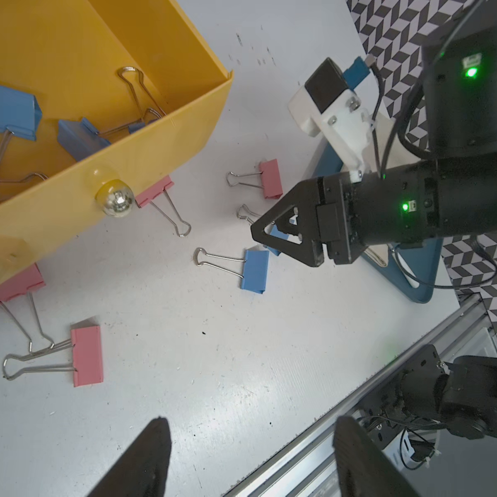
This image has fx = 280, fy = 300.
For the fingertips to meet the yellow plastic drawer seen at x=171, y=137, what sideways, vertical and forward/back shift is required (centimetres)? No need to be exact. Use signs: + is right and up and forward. (-5, 8, 14)
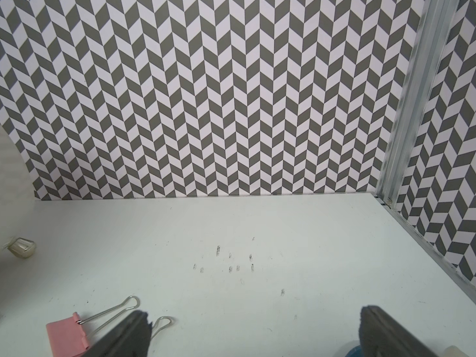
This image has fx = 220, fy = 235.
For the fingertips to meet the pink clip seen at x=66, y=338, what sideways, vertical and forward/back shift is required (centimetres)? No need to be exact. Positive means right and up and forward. (-17, -13, 7)
